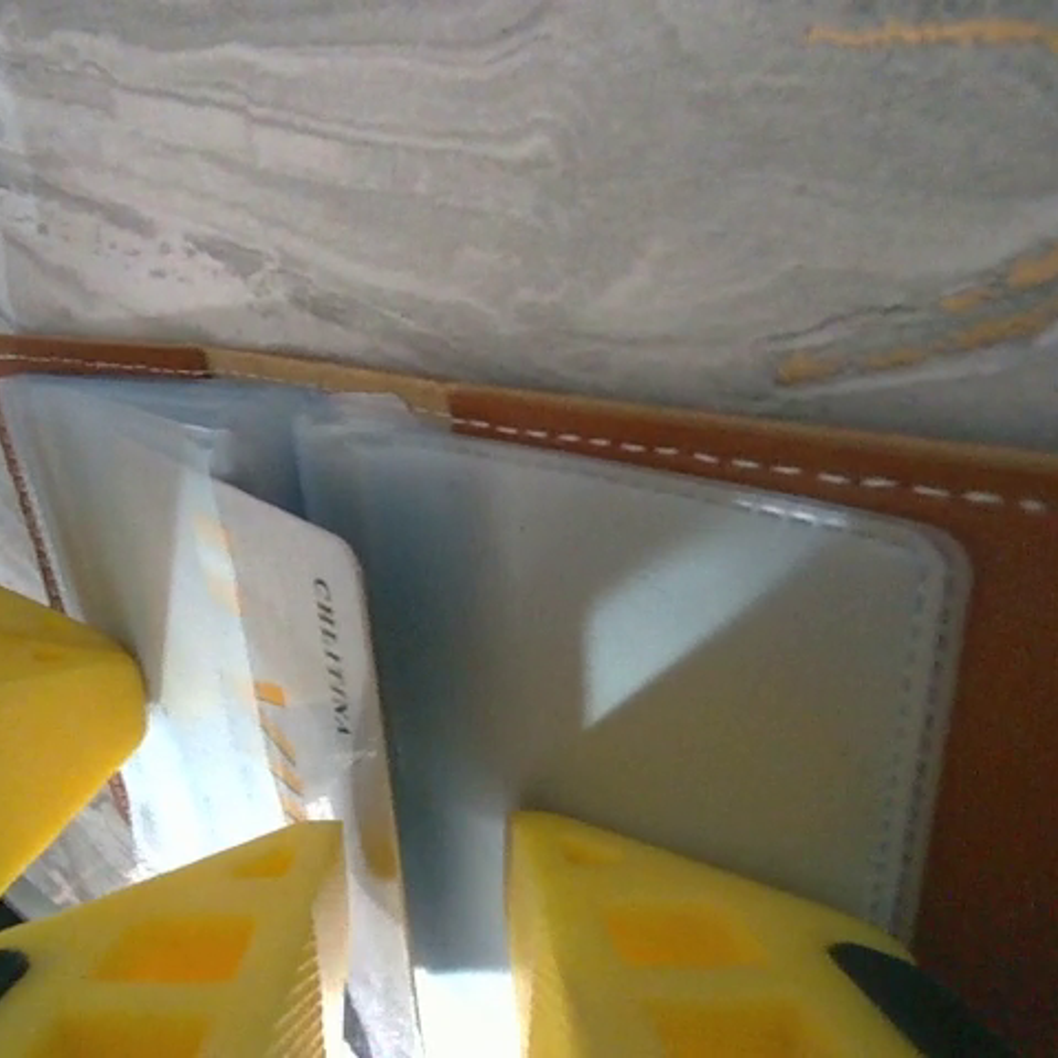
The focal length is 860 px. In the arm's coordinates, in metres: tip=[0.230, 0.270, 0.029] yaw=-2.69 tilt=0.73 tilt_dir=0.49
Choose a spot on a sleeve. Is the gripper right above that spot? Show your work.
Sleeve: pixel (679, 640)
Spot straight below the gripper: (466, 820)
Error right in the image ~ 0.021 m
Error up in the image ~ 0.032 m
Image right, in the arm's axes = (cos(yaw), sin(yaw)) = (cos(-2.69), sin(-2.69)) = (-0.900, -0.436)
Image up, in the arm's axes = (-sin(yaw), cos(yaw)) = (0.436, -0.900)
Move = error right * image right + error up * image up = 0.021 * (-0.900, -0.436) + 0.032 * (0.436, -0.900) = (-0.005, -0.038) m
New position = tip + move = (0.230, 0.270) + (-0.005, -0.038) = (0.225, 0.232) m
Length of the move = sqrt((-0.005)**2 + (-0.038)**2) = 0.038 m
Lined up (within 0.02 m)? 0.038 >= 0.02, so no
